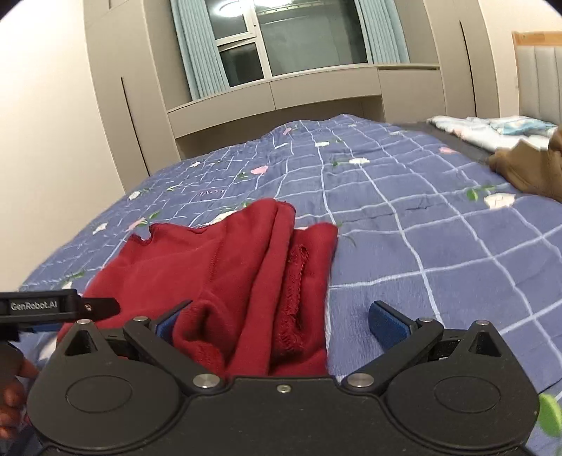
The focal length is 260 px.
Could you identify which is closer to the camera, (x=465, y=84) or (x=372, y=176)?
(x=372, y=176)

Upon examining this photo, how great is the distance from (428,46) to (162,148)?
195.3 cm

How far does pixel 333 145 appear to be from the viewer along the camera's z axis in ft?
1.992

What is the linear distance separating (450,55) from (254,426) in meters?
1.994

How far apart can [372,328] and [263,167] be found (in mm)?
520

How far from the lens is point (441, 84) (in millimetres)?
1249

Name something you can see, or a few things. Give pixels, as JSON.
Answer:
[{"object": "red garment", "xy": [224, 266]}]

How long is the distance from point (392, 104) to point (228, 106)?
1011 millimetres

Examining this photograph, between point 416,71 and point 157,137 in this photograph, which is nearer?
point 416,71

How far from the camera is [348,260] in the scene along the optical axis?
0.194m

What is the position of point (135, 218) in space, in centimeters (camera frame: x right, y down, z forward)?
(-31.9, -5.0, 49.7)

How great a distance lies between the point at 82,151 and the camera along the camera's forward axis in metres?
1.253

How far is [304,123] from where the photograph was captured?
973 millimetres

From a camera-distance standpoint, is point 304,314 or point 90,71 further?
point 90,71

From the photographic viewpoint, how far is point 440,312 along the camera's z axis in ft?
0.428

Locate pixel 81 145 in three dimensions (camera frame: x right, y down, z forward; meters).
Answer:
(-1.312, -0.619, 1.236)

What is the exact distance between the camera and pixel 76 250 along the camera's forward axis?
42.1 cm

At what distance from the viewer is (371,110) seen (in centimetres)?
146.4
